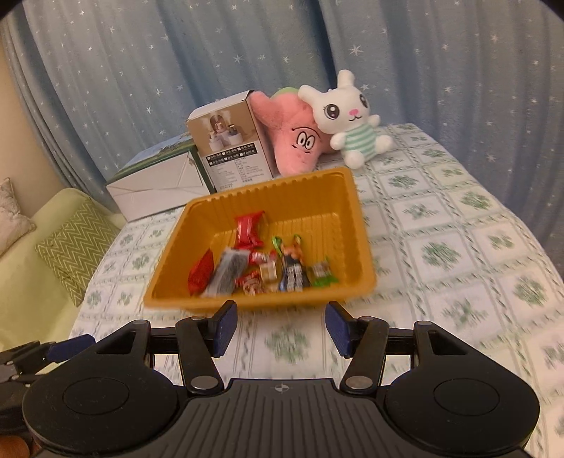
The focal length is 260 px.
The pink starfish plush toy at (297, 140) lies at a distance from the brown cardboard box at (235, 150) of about 12.6 centimetres.
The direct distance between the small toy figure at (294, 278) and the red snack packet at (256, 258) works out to 6.4 centimetres.
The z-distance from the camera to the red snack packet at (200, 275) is 33.3 centimetres.
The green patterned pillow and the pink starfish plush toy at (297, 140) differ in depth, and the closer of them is the pink starfish plush toy.
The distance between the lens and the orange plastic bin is 39.2 centimetres.
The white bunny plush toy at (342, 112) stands 15.6 centimetres high.
